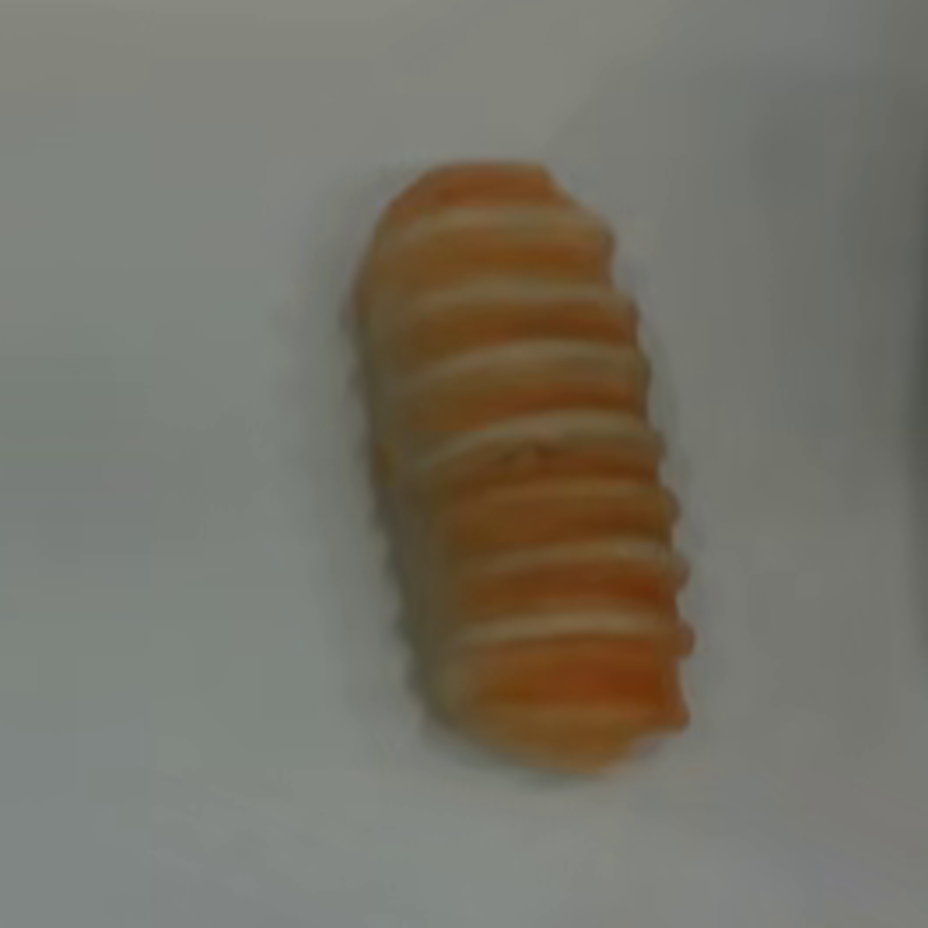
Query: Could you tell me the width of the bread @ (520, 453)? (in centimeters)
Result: It's about 6.8 cm across.
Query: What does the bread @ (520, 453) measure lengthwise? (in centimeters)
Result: Roughly 14.9 cm at its longest.
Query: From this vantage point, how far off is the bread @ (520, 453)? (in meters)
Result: 0.477 m or so.
